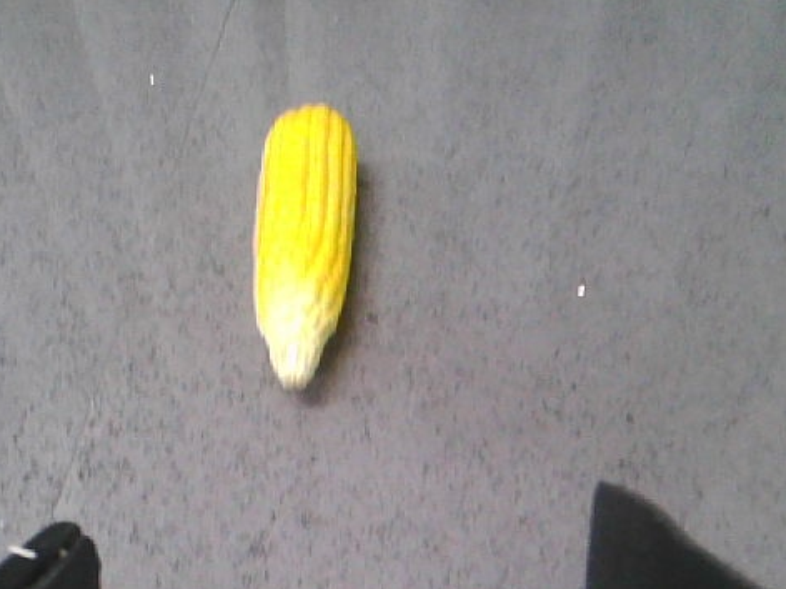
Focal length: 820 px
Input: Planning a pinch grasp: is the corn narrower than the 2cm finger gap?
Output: no
